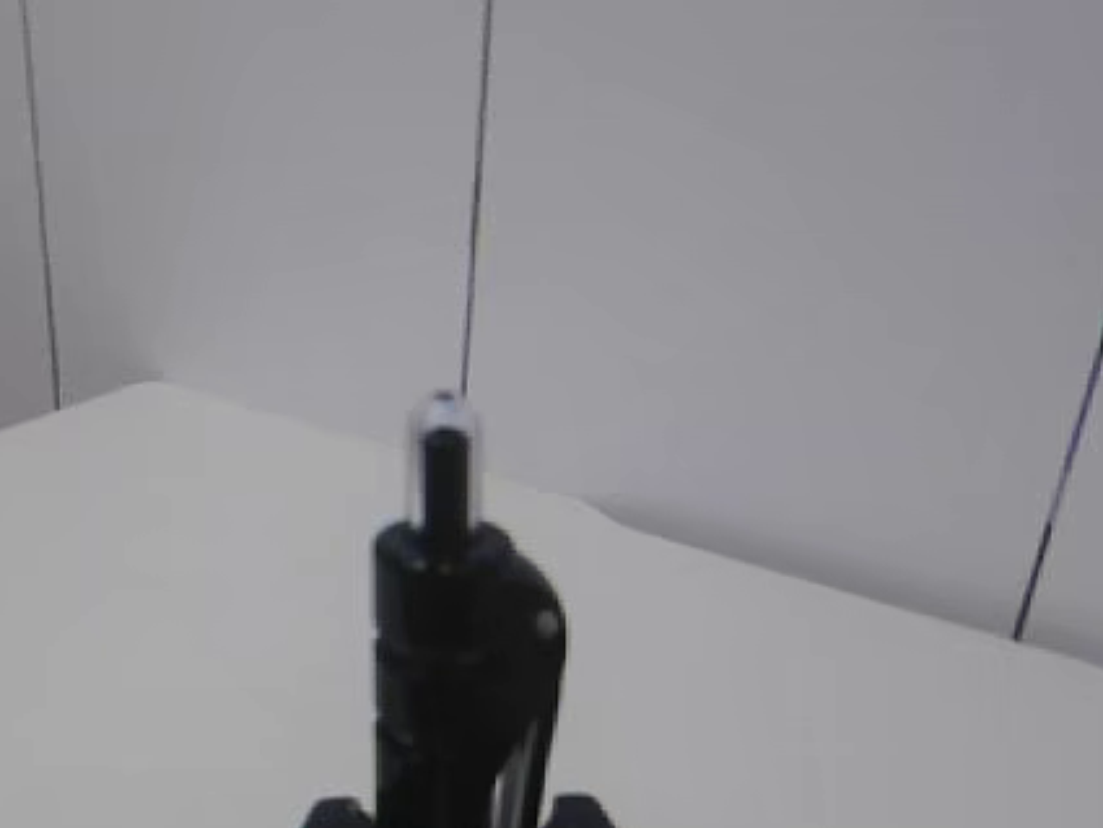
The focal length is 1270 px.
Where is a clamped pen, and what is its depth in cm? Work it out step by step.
Position in the image: (468, 650)
Edge pixels: (377, 817), (537, 815)
Size in pixels = sqrt((537 - 377)**2 + (817 - 815)**2) = 160 px
Real size ~ 1.4 cm
Distance from the camera = focal length * real size / size in pixels = 1270 * 1.4 / 160 = 11.1 cm
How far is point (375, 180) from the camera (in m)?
0.88
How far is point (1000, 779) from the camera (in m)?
0.64
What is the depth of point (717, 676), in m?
0.71
